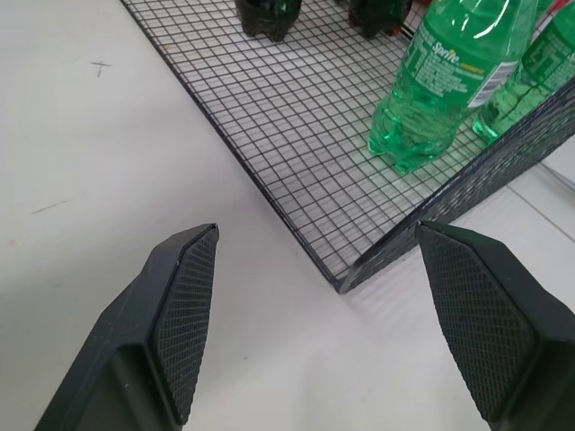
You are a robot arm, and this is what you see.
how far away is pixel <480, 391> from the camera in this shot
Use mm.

About 72 millimeters

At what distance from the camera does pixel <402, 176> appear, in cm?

About 28.4 centimeters

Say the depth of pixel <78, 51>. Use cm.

About 28.2 centimeters

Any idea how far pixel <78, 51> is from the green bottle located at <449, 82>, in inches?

About 11.0 inches

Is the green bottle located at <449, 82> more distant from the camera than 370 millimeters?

No

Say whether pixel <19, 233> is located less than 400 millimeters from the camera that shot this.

Yes

